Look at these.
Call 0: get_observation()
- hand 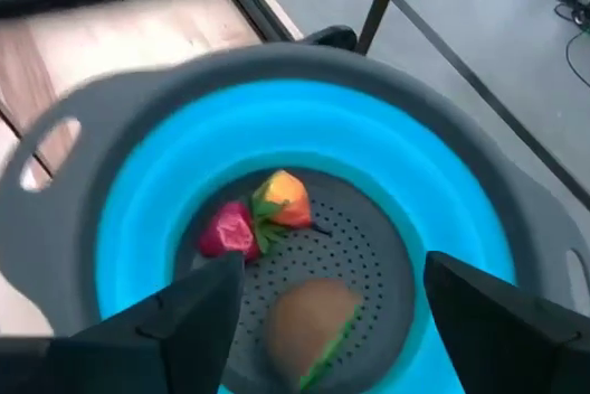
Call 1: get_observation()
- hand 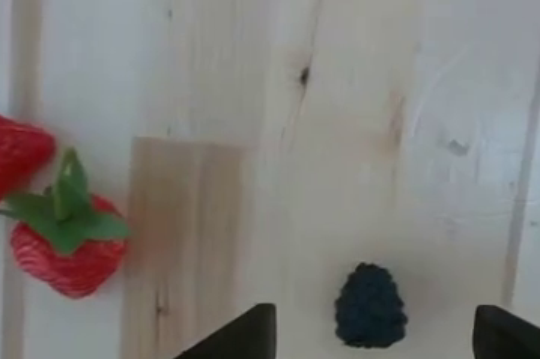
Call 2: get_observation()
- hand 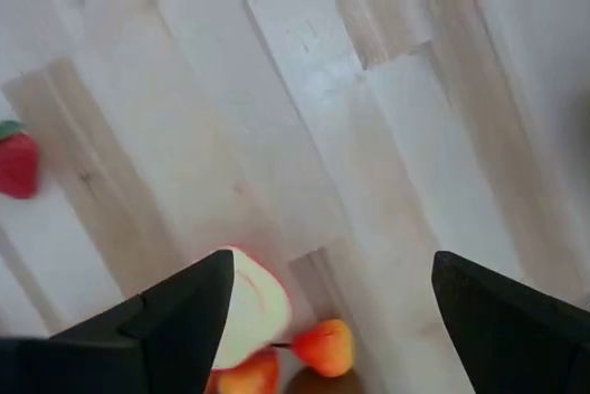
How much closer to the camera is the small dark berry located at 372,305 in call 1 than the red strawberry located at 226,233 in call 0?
0.040 m

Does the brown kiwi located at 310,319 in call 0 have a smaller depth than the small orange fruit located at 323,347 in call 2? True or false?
true

